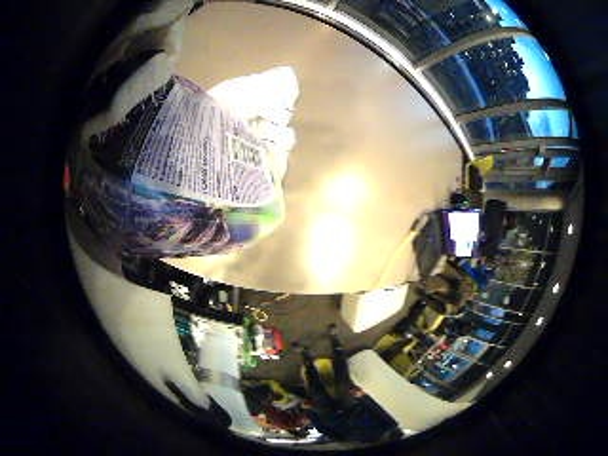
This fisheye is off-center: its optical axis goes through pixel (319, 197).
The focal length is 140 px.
(1) How far is point (240,293) from me, looking through this camera in cm? Answer in JSON.
Solution: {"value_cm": 83.1}
(2) is point (401,69) behind point (418,236) depth-wise
Answer in JSON.
Solution: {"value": true}
(3) whats closer to the camera point (407,118) or point (439,268)
Answer in JSON.
Solution: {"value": "point (407,118)"}
(4) If I'm looking through this camera, how far away is point (282,257) in cm? Answer in JSON.
Solution: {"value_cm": 32.0}
